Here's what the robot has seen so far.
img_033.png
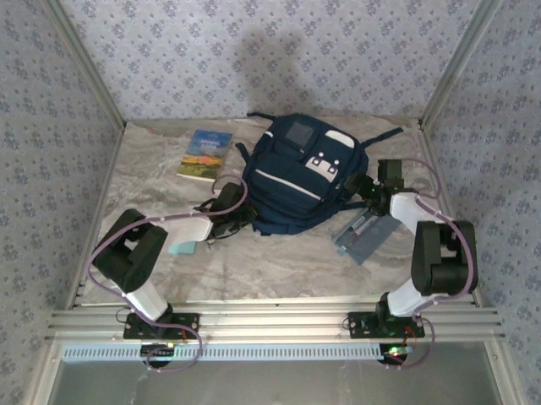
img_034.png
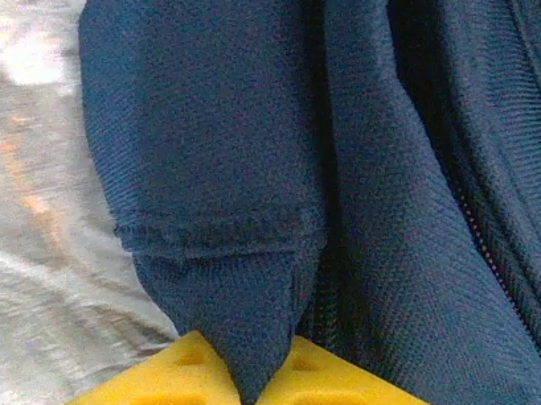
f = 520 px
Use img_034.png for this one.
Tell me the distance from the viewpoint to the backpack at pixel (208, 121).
I'd estimate 3.5 in.
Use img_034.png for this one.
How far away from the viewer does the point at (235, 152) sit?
3.5 in from the camera.
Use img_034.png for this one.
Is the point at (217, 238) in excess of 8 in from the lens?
no
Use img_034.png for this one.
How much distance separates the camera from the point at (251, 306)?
Looks like 3.3 in.
